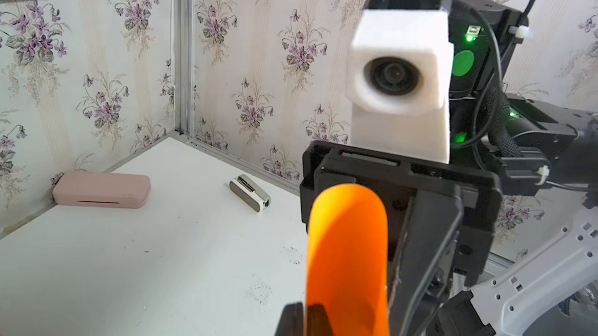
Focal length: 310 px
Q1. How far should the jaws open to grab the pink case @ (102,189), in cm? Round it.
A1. 7 cm.

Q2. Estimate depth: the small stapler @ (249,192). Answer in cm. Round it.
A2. 72 cm.

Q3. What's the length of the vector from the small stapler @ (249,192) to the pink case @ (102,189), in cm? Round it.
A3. 30 cm.

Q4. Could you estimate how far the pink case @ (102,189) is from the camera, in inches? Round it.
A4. 25 in.

